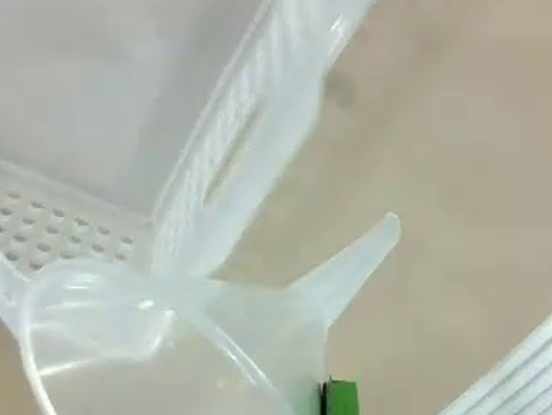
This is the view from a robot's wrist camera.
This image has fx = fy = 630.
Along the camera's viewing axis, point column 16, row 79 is 10.4 in out.
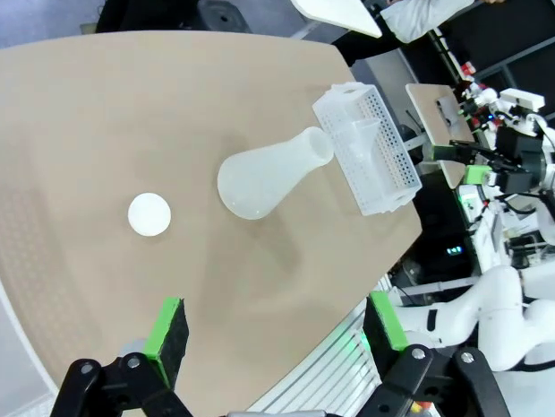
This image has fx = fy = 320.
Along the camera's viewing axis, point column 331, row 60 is 32.2 in out.
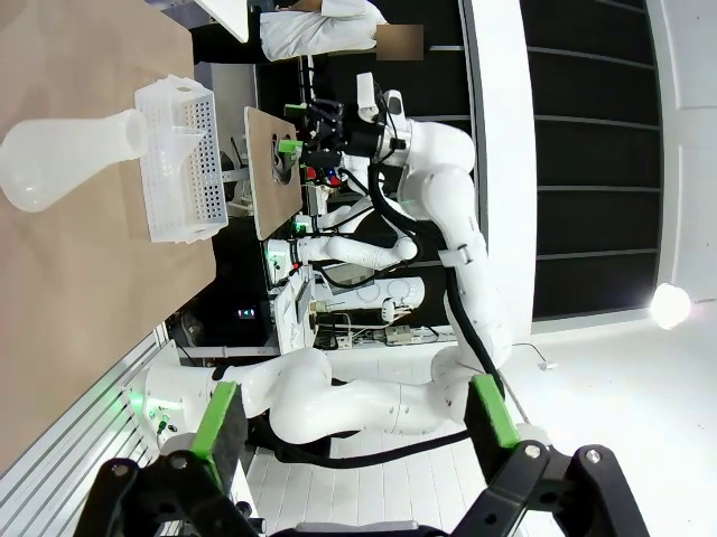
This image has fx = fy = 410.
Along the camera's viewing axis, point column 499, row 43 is 147.1 in out.
